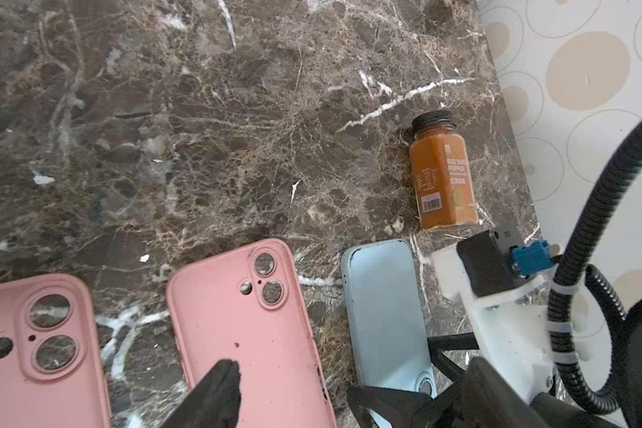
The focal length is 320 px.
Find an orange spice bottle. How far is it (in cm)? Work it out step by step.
Pixel: (441, 175)
Edge pixels: (430, 112), (450, 227)
Apparent size = √((450 - 430)² + (227 - 112)²) = 117 px
Real size ≈ 10.4 cm
Depth = focal length · real size / apparent size = 320 · 10.4 / 117 = 28.4 cm
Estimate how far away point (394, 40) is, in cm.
35.7
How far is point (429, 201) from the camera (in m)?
0.31
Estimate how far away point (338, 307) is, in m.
0.24
